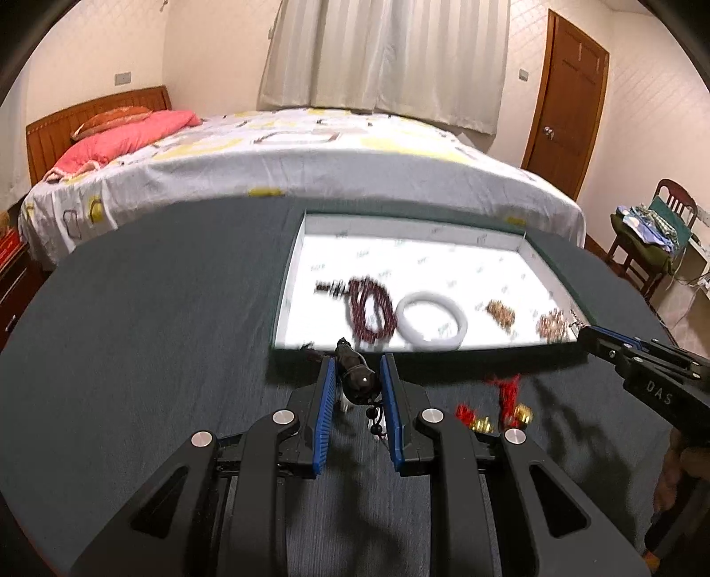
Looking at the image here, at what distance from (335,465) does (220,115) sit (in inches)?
86.81

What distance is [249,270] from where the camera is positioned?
0.291 meters

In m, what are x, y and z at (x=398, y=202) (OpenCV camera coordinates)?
(0.080, -0.191, 0.522)

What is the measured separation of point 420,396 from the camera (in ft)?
0.293

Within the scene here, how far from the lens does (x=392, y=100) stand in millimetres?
1458

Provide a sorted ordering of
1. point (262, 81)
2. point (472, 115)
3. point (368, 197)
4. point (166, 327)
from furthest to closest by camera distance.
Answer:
1. point (472, 115)
2. point (262, 81)
3. point (368, 197)
4. point (166, 327)

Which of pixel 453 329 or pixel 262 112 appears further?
pixel 262 112

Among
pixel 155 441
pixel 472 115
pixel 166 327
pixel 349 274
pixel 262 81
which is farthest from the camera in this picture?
pixel 472 115

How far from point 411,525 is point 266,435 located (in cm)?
12.7

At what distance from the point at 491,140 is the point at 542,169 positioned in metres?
0.575

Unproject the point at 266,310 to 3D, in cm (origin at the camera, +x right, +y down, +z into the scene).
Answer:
(-8.7, 1.2, 24.7)

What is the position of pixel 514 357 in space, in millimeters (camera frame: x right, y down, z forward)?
(132, 51, 199)

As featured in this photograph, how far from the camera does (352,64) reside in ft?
4.170

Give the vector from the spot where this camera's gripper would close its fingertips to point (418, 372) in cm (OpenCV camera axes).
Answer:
(4.7, 2.4, 7.3)

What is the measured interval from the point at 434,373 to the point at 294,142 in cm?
58.3

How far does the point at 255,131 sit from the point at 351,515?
98.3 centimetres

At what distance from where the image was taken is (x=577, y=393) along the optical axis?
191mm

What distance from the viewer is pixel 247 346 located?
21.2cm

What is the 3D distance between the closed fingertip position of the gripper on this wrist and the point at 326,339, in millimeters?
96

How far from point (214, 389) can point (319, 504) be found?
112 mm

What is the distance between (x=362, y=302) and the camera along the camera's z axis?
252 mm

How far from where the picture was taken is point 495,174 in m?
0.509

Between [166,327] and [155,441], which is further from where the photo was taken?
[166,327]

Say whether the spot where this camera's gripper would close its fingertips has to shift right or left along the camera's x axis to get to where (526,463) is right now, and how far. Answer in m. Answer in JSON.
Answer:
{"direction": "right", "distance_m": 0.043}

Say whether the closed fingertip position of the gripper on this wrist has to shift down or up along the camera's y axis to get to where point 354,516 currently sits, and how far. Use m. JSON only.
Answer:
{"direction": "down", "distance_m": 0.095}

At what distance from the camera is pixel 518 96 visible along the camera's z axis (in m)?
1.379

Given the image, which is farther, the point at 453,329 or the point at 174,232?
the point at 174,232
